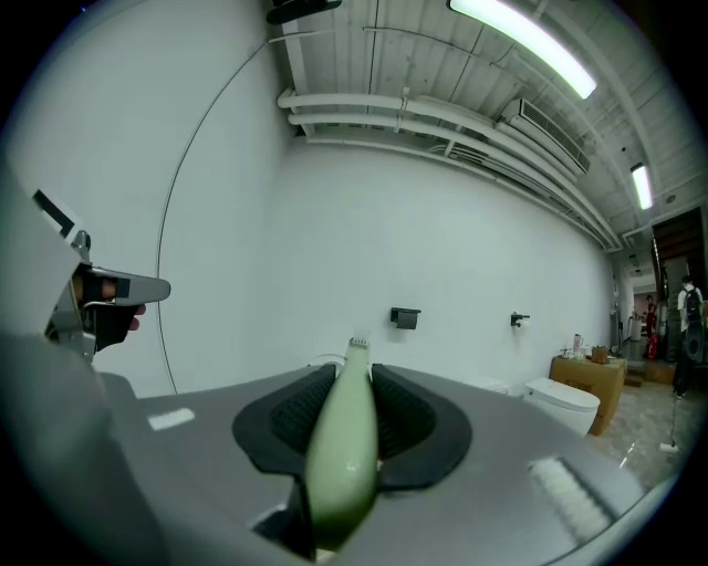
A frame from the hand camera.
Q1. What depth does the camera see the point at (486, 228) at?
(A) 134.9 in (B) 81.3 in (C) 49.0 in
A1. (C) 49.0 in

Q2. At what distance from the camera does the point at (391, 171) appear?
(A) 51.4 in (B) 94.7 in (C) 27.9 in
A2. (A) 51.4 in

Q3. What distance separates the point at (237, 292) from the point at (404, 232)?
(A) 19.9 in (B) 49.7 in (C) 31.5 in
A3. (B) 49.7 in

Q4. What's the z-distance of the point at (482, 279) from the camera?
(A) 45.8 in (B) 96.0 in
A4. (A) 45.8 in

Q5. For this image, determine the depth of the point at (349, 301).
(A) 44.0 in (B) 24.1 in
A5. (A) 44.0 in

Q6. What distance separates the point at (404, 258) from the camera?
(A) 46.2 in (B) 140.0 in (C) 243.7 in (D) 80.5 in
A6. (A) 46.2 in

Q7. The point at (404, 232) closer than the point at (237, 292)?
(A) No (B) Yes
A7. (A) No

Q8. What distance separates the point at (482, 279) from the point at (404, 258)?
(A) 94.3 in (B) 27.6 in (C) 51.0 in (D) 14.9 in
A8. (B) 27.6 in

